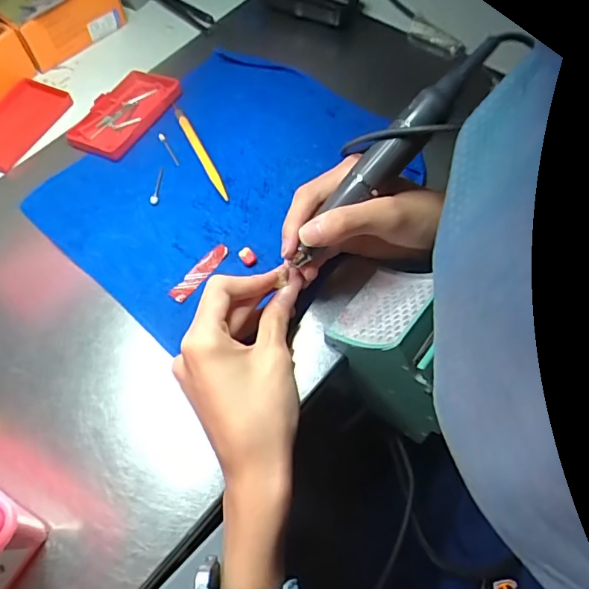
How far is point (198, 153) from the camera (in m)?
0.47
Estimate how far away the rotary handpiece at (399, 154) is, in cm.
33.7
